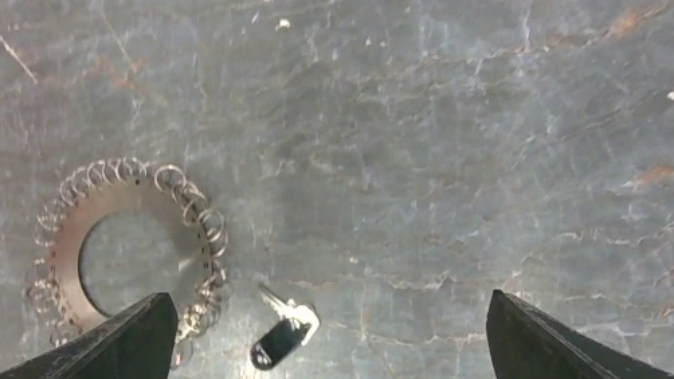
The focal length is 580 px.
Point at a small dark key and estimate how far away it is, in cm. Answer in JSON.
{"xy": [282, 340], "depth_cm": 41.6}
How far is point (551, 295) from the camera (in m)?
0.383
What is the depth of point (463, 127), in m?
0.395
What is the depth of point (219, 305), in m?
0.431
